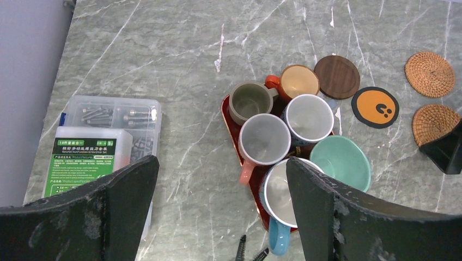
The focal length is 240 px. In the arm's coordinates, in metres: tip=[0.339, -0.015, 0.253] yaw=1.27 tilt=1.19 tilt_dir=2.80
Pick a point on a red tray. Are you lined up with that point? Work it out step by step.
Red tray: at (228, 122)
Going straight down, the gripper lands at: (212, 186)
Gap right in the image ~ 0.021 m
Gap up in the image ~ 0.101 m
Image right, in the arm's axes = (cos(yaw), sin(yaw)) = (cos(1.27), sin(1.27)) = (0.296, 0.955)
Image up, in the arm's axes = (-sin(yaw), cos(yaw)) = (-0.955, 0.296)
Move = gap right * image right + gap up * image up = 0.021 * (0.296, 0.955) + 0.101 * (-0.955, 0.296) = (-0.090, 0.050) m
Target = tip + move = (0.339, -0.015) + (-0.090, 0.050) = (0.249, 0.035) m
Length of the move = sqrt((-0.090)**2 + 0.050**2) = 0.103 m
Lined up (within 0.02 m)? 0.103 >= 0.02, so no
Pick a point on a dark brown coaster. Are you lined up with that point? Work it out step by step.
Dark brown coaster: at (337, 76)
Going straight down, the gripper lands at: (212, 186)
Gap right in the image ~ 0.227 m
Gap up in the image ~ 0.203 m
Image right, in the arm's axes = (cos(yaw), sin(yaw)) = (cos(1.27), sin(1.27)) = (0.296, 0.955)
Image up, in the arm's axes = (-sin(yaw), cos(yaw)) = (-0.955, 0.296)
Move = gap right * image right + gap up * image up = 0.227 * (0.296, 0.955) + 0.203 * (-0.955, 0.296) = (-0.127, 0.277) m
Target = tip + move = (0.339, -0.015) + (-0.127, 0.277) = (0.212, 0.262) m
Length of the move = sqrt((-0.127)**2 + 0.277**2) = 0.305 m
Lined up (within 0.02 m)? 0.305 >= 0.02, so no
